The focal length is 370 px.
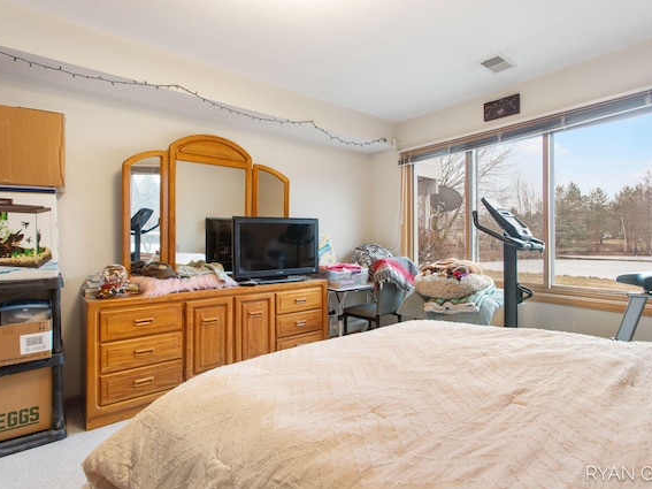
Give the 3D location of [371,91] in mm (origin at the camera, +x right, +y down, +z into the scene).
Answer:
(421, -1384, 3299)

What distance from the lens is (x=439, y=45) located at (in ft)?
8.23

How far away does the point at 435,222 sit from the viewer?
154 inches

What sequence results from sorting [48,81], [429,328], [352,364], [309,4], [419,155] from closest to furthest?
[352,364] → [429,328] → [309,4] → [48,81] → [419,155]

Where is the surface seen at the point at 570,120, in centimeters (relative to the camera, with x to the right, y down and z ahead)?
(188, -95, 272)

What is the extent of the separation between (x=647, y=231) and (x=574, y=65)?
53.3 inches

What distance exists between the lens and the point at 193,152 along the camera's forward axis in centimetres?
307

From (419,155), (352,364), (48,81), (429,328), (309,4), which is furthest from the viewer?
(419,155)

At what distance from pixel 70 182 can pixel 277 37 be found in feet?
5.73

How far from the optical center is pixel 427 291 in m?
2.90

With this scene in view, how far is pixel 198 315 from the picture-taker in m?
2.61

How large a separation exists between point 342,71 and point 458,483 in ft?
9.63

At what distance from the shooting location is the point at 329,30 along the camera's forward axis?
236 centimetres

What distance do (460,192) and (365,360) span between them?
287cm

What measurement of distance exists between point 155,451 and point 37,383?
5.72 feet

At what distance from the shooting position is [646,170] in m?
2.47

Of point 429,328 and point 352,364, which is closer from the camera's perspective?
point 352,364

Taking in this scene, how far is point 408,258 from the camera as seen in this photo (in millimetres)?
3906

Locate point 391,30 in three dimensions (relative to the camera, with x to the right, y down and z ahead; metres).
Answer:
(0.43, -1.38, 2.35)

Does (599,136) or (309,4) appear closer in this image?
(309,4)

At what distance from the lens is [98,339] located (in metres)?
2.26

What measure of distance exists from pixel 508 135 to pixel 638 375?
8.23ft
